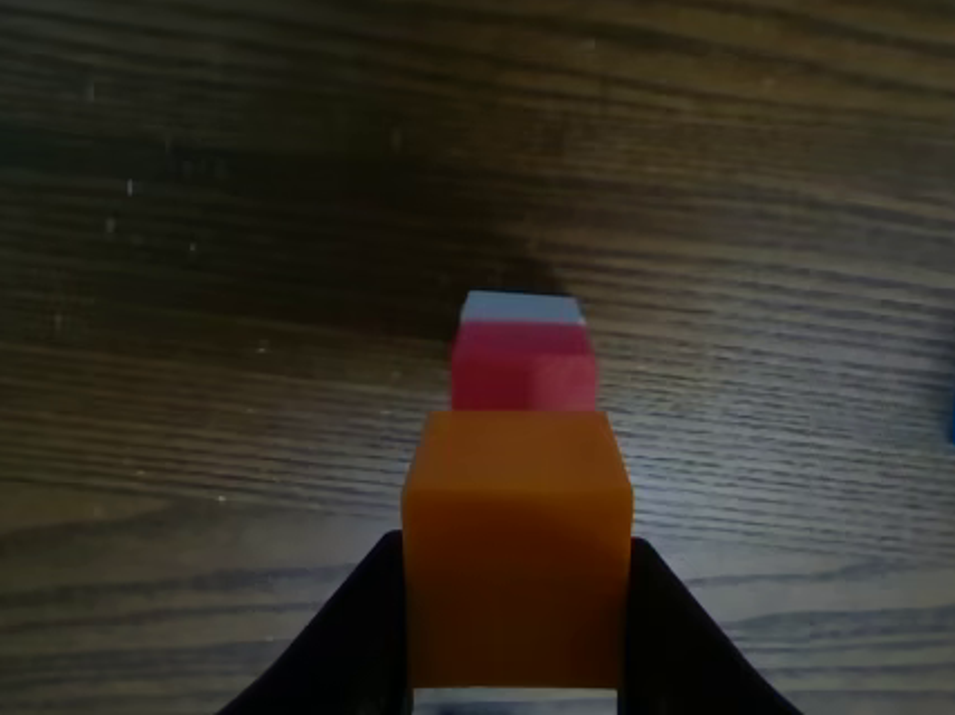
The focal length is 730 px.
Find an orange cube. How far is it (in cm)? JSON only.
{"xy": [515, 488], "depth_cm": 8.4}
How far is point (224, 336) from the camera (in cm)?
17.9
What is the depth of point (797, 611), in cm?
19.2
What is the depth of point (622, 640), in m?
0.07
